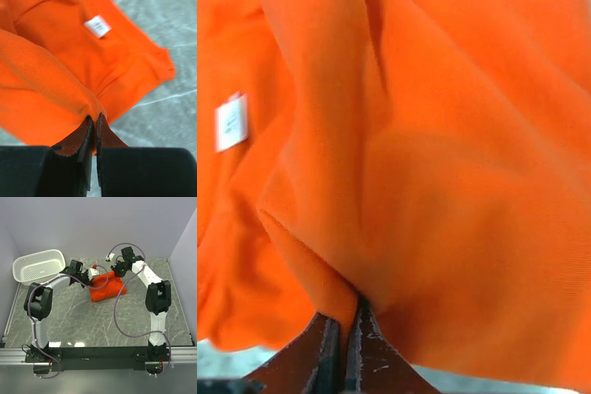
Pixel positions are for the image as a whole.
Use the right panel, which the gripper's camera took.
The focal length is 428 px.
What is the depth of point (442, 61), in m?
0.163
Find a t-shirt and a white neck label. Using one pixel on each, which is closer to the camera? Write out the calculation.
T-shirt: pixel (456, 191), depth ≈ 16.1 cm
White neck label: pixel (230, 123), depth ≈ 22.7 cm
Compare the depths: 16.1 < 22.7
Closer: t-shirt
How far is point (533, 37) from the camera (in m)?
0.187
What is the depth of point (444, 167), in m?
0.160
